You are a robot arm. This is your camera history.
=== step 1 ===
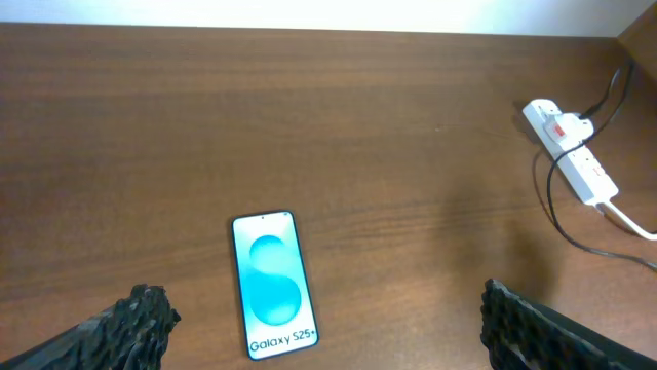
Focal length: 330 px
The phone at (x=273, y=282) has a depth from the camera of 37.0 cm.
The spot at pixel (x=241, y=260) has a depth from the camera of 37.6 cm.
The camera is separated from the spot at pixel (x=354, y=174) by 47.3 cm.
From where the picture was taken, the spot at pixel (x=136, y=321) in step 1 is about 7.9 cm away.
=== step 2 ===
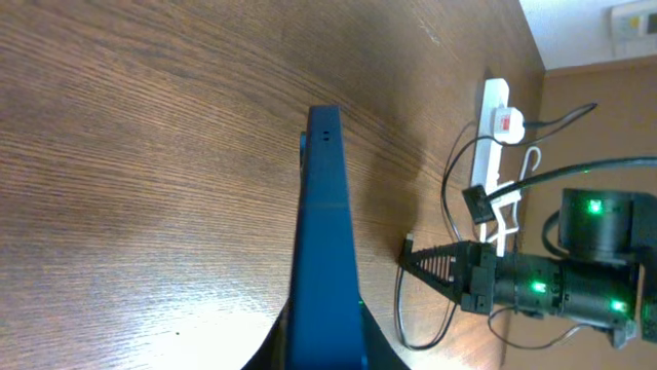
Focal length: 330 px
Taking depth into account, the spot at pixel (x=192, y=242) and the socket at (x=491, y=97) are 52.7 cm apart.
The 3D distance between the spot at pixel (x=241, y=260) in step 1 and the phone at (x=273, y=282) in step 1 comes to 4.5 cm.
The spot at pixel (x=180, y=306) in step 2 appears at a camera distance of 20.5 cm.
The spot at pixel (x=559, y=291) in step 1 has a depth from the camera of 45.1 cm.
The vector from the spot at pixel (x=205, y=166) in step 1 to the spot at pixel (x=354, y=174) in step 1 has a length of 20.0 cm.
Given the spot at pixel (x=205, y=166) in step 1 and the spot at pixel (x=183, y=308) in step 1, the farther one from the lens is the spot at pixel (x=205, y=166) in step 1.
